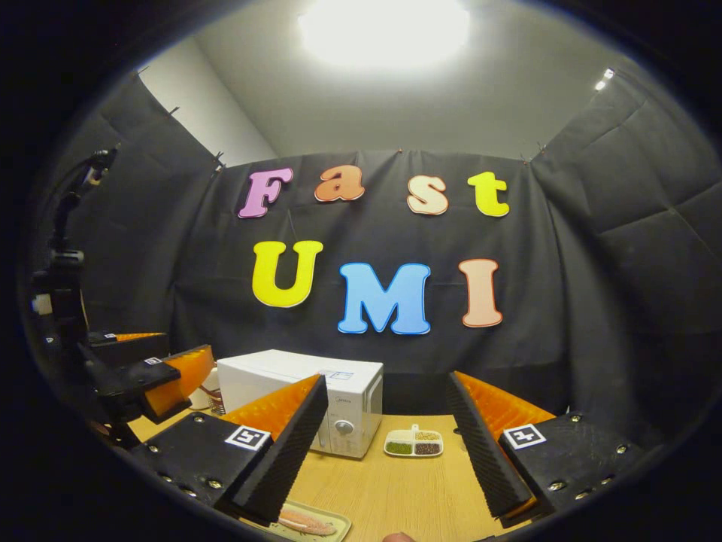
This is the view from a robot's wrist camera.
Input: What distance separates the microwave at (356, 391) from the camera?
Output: 42 cm
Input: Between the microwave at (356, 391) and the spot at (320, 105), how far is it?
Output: 255 cm
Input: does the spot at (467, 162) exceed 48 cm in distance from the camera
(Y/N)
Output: Y
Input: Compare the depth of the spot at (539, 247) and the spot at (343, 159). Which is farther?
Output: The spot at (343, 159)
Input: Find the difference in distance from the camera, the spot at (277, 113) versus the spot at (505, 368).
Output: 120 cm
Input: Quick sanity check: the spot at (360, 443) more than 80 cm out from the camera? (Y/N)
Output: N
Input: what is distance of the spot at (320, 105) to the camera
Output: 180 cm
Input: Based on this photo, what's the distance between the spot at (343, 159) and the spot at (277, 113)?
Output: 165 cm
